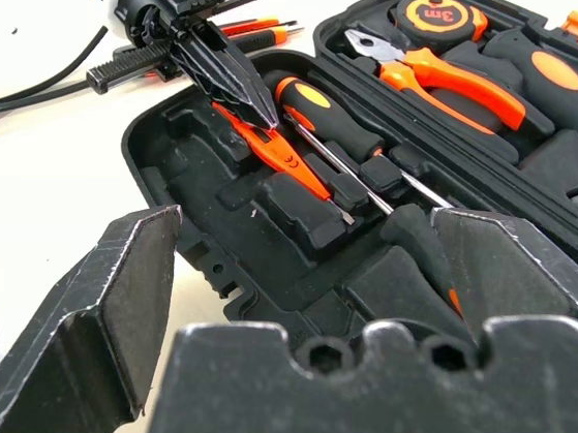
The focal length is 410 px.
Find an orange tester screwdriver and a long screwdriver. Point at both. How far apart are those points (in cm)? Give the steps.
Orange tester screwdriver: pixel (268, 146), depth ≈ 23.5 cm
Long screwdriver: pixel (311, 107), depth ≈ 24.7 cm
Gap across the image ≈ 3.6 cm
Depth gap = 24.7 - 23.5 = 1.2 cm
Straight-line distance = √(gap across the image² + depth gap²) = √(3.6² + 1.2²) = 3.8 cm
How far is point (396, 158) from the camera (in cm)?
22.4
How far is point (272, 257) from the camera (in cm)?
20.6
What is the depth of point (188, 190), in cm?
23.5
